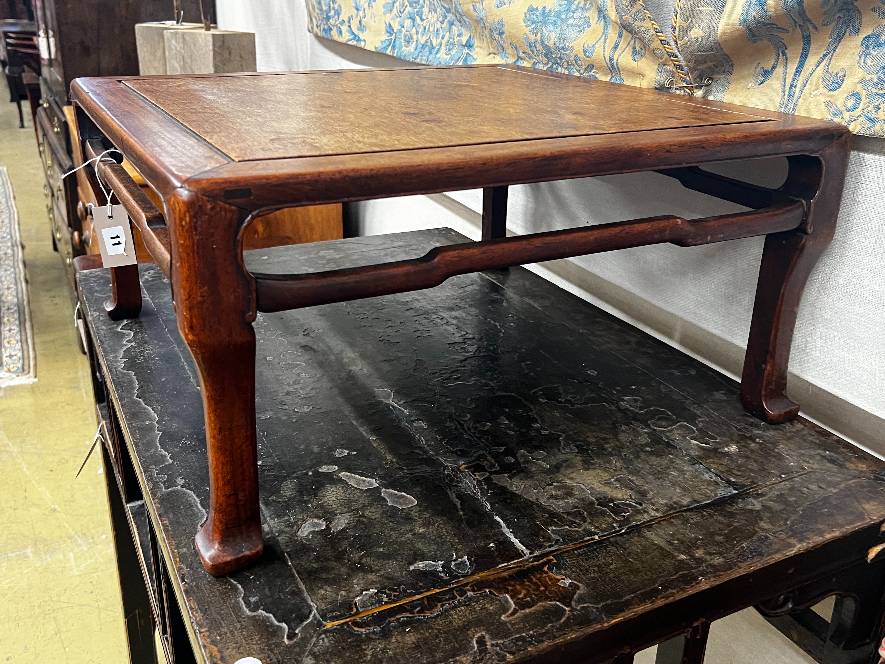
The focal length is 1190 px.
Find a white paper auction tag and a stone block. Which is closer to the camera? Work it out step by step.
White paper auction tag: at (113, 235), depth ≈ 102.8 cm
Stone block: at (209, 51), depth ≈ 162.5 cm
Compare the depths: 102.8 < 162.5
Closer: white paper auction tag
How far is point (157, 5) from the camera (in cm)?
224.3
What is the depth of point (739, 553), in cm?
83.5
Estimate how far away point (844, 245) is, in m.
0.954
